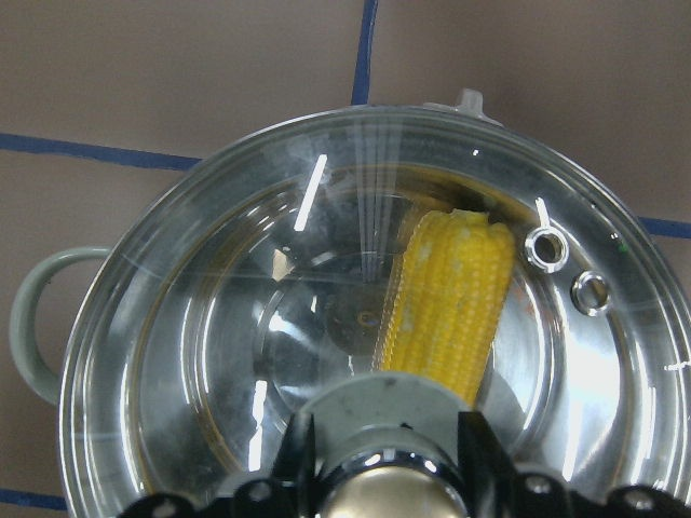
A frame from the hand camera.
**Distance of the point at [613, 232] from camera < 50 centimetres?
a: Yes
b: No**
a: Yes

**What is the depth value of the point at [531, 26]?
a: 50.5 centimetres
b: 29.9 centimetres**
b: 29.9 centimetres

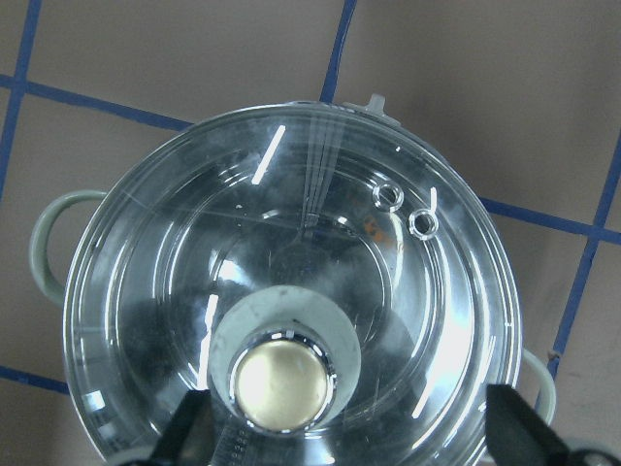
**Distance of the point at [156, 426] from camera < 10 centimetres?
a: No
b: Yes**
a: No

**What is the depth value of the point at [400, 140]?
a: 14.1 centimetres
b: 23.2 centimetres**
b: 23.2 centimetres

